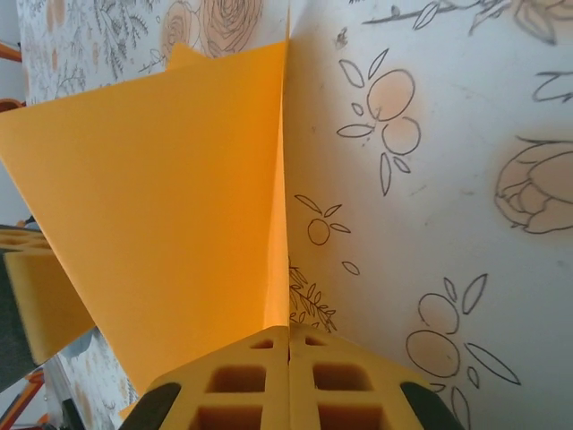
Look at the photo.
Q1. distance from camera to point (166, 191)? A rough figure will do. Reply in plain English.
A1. It's 0.10 m away.

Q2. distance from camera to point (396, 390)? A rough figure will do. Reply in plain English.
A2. It's 0.06 m away.

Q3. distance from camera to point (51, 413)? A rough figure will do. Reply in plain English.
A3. It's 0.59 m away.

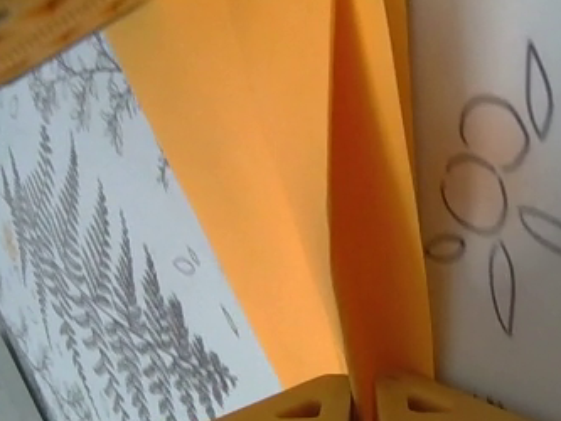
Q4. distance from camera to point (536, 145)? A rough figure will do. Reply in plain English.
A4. It's 0.07 m away.

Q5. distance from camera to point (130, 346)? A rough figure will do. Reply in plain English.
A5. It's 0.19 m away.

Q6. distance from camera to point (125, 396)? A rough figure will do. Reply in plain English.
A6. It's 0.20 m away.

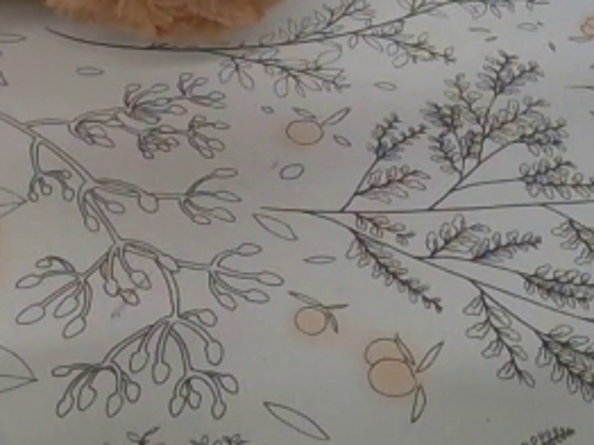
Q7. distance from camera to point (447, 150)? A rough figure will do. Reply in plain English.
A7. It's 0.22 m away.

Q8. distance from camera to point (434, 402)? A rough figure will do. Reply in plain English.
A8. It's 0.18 m away.

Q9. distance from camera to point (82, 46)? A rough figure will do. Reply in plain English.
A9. It's 0.24 m away.

